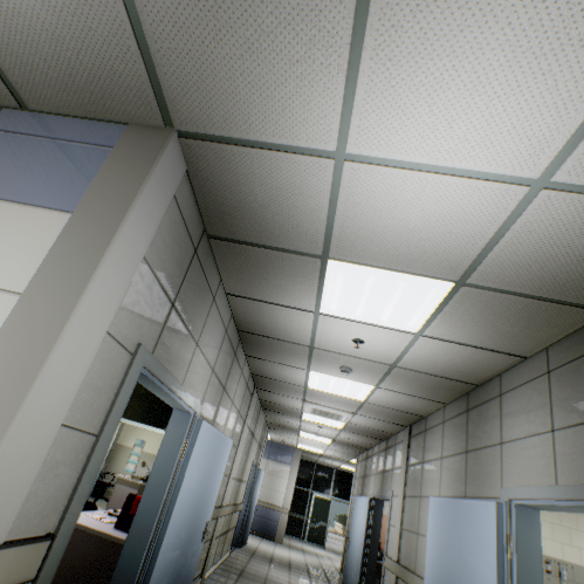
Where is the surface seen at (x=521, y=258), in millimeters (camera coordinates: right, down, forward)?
(1433, -212, 2491)

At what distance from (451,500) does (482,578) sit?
878 mm

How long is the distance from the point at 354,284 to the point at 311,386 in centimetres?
356

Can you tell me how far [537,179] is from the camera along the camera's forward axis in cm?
199

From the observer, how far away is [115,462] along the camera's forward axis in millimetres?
11508

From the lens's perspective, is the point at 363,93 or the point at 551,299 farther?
the point at 551,299

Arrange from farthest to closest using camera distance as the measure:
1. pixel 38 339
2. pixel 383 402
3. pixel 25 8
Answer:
pixel 383 402 > pixel 25 8 > pixel 38 339

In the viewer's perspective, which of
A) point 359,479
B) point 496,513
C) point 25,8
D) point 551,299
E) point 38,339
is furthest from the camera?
point 359,479

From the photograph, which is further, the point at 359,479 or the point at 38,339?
the point at 359,479

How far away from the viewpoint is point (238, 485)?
797 centimetres

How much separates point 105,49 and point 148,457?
12347 mm

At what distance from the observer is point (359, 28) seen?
1.55 meters

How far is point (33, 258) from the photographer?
1.76 m

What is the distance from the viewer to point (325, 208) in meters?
2.48

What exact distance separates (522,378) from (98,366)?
12.1ft

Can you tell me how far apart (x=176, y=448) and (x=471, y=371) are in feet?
10.5

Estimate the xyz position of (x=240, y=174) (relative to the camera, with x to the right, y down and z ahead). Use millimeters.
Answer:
(-336, -742, 2373)

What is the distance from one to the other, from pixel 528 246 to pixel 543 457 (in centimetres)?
186

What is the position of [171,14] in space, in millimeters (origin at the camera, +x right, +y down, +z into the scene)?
(-531, -1208, 1616)

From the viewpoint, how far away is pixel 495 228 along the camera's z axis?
2319 mm

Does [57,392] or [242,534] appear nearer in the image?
[57,392]

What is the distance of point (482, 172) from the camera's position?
79.4 inches

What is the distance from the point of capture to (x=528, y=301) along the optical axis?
2.88 metres
